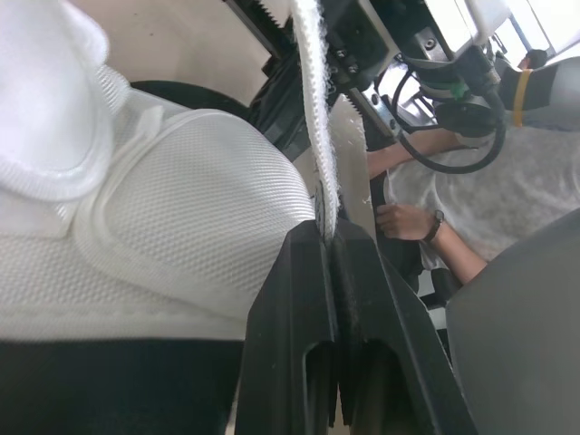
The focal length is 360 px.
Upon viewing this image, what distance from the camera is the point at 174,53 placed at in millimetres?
224

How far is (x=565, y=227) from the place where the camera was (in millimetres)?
264

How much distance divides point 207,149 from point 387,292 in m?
0.074

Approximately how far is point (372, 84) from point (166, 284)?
14.0cm

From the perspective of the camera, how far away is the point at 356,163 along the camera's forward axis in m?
0.343

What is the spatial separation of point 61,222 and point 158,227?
2.2cm

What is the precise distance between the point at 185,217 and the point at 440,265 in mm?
838

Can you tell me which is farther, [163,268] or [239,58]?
[239,58]

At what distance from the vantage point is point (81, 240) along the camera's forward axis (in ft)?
0.276

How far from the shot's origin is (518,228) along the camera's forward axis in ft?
2.505

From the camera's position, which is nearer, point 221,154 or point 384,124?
point 221,154

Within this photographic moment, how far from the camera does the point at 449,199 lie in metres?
0.833

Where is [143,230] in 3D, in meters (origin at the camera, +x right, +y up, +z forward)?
(-0.036, -0.004, 0.085)

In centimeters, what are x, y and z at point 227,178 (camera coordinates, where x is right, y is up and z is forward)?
(-1.9, 1.1, 10.6)

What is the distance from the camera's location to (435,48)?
0.150m

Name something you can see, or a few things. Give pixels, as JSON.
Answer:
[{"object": "white strap", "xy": [313, 136]}]

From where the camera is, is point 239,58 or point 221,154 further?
point 239,58

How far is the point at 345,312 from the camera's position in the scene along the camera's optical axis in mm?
62
